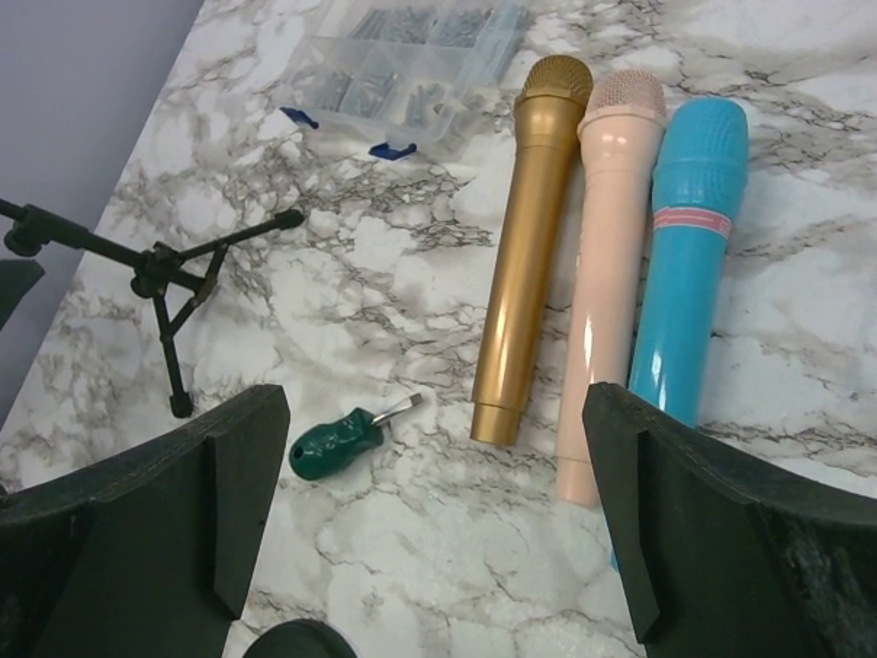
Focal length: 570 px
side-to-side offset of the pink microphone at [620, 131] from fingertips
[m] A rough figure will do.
right by 0.09 metres

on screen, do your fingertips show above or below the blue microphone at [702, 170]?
below

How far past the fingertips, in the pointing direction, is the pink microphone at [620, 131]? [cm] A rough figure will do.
19 centimetres

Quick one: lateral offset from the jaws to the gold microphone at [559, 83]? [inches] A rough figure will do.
right by 3 inches

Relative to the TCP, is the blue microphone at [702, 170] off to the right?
yes

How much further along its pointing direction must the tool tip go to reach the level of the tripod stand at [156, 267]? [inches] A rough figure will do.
10 inches

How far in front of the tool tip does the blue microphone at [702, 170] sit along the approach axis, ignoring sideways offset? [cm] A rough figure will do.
15 centimetres

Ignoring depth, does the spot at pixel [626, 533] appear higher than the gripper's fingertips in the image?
no

